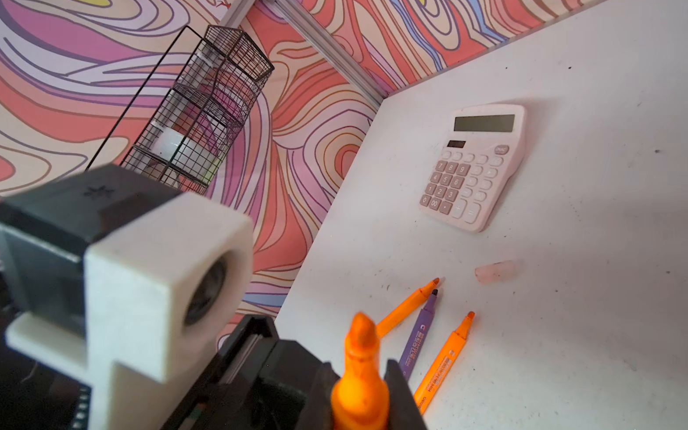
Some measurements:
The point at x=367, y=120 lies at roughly 32.0 in from the camera.
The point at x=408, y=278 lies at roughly 15.6 in from the camera.
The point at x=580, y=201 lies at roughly 10.5 in from the camera.
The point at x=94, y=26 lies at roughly 21.2 in from the camera.
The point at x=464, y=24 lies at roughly 20.3 in from the camera.
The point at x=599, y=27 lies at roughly 13.3 in from the camera.
